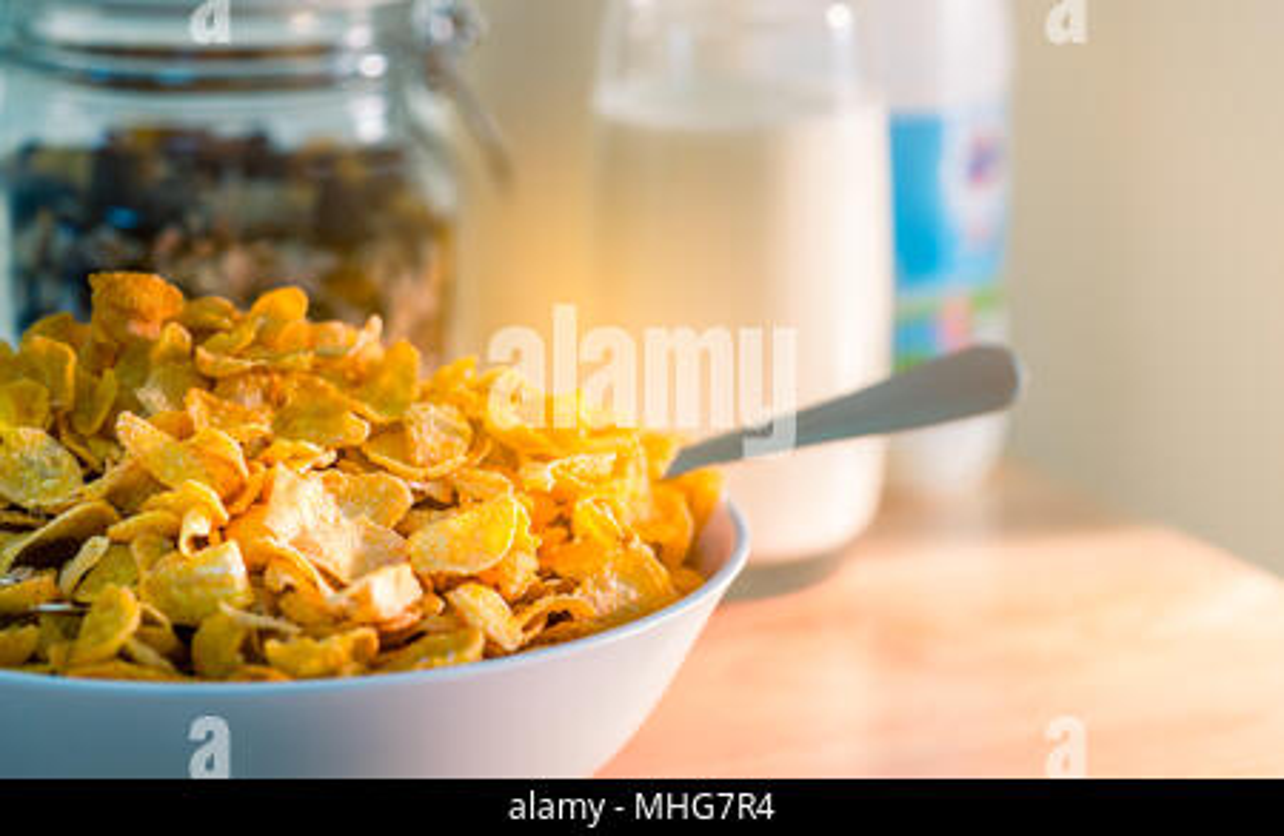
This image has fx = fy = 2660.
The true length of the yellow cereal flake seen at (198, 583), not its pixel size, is 20 mm.
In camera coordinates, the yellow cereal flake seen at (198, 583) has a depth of 514 mm.
